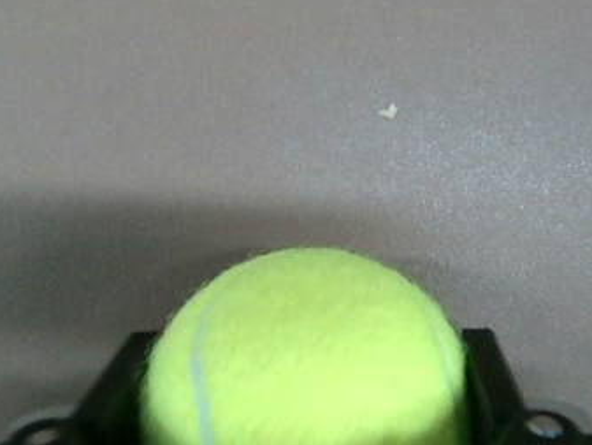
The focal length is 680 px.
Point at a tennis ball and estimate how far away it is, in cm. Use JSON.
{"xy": [303, 412], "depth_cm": 11.4}
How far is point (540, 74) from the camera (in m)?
0.183
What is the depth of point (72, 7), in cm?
18.0
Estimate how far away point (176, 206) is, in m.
0.173
